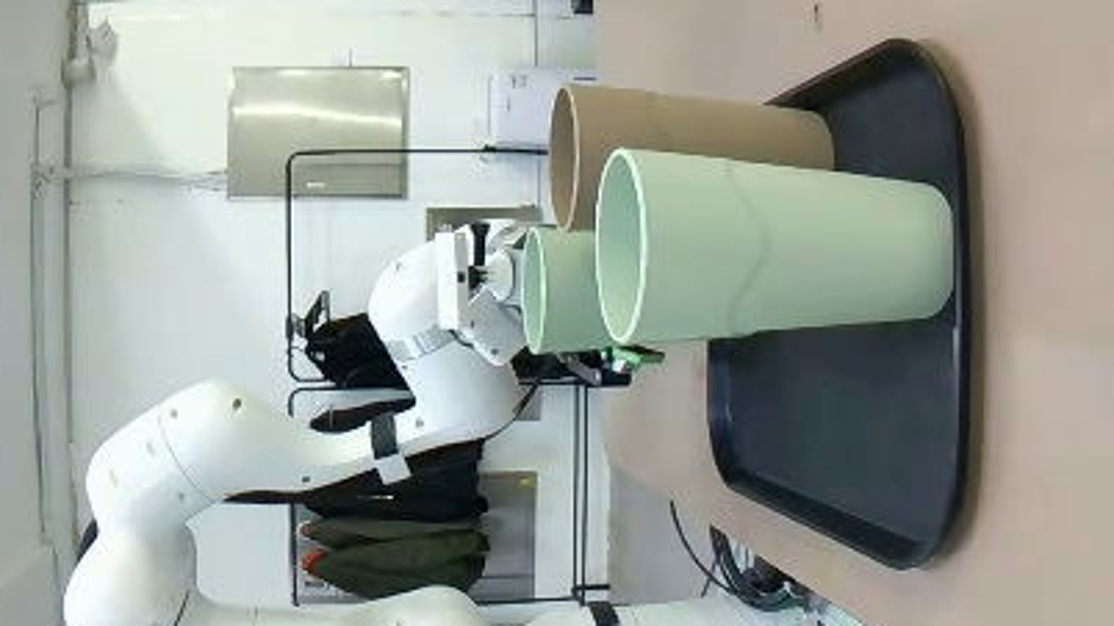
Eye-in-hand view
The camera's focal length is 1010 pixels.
### Edge to edge, how wide is the mint cup located at <716, 245>?
70 millimeters

### What distance separates the black tray located at <832, 422> from the mint cup located at <716, 245>?
212 millimeters

### Need to know the nearer one: the mint cup located at <716, 245> or the black tray.
The mint cup

